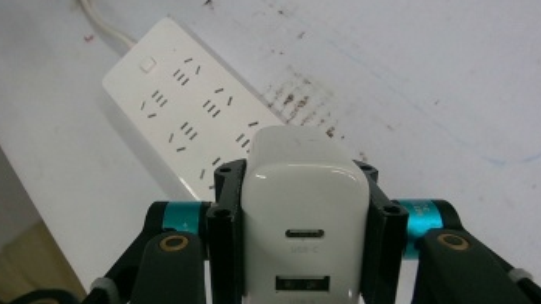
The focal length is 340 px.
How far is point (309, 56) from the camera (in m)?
0.29
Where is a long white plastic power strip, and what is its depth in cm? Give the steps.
Pixel: (185, 107)
Edge pixels: (150, 146), (224, 69)
Span in the image = √((224 - 150)² + (146 - 69)²) = 107 px
True span ≈ 8.6 cm
Distance = focal length × true span / span in the image = 340 × 8.6 / 107 = 27.3 cm
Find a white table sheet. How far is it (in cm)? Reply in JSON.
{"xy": [431, 82], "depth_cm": 25.6}
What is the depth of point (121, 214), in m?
0.30
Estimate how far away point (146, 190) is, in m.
0.30
